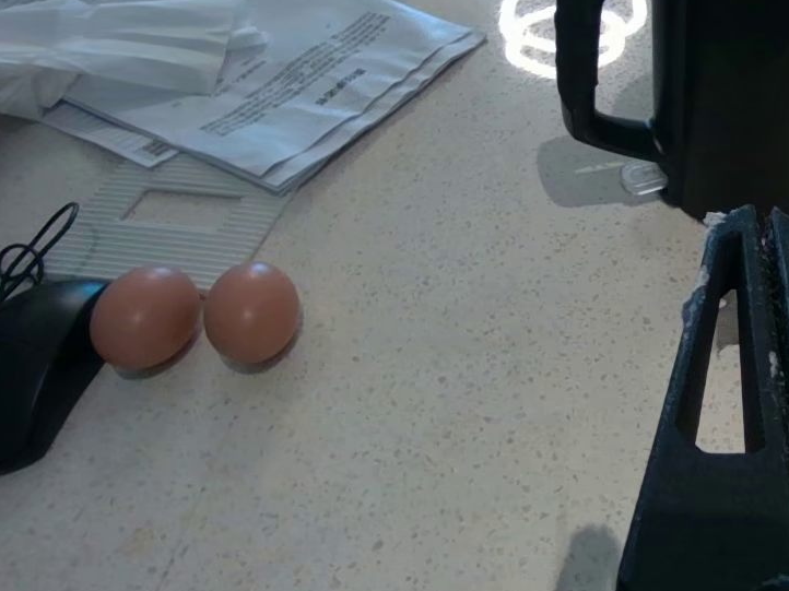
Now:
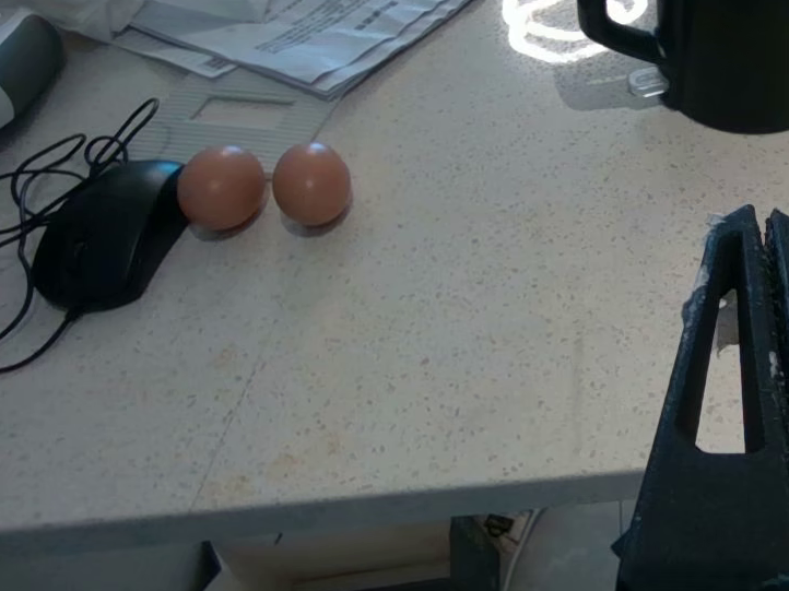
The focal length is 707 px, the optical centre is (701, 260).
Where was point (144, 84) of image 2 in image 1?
[74, 173]
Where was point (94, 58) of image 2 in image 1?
[19, 140]
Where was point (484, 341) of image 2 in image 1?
[449, 517]
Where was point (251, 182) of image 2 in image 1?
[181, 310]
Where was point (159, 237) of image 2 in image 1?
[69, 378]
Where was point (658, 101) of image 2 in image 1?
[655, 197]
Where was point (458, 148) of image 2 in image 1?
[426, 255]
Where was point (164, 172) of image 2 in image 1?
[80, 298]
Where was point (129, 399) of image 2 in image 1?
out of view
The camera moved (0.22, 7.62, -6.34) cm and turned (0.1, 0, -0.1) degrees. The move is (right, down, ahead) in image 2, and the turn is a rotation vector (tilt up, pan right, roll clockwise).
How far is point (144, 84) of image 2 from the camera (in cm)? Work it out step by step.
Match in image 1: (74, 173)
Lens distortion: too large to triangulate
Estimated depth ≈ 53.7 cm
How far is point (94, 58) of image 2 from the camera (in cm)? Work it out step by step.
Match in image 1: (19, 140)
Lens distortion: too large to triangulate
Estimated depth ≈ 56.1 cm
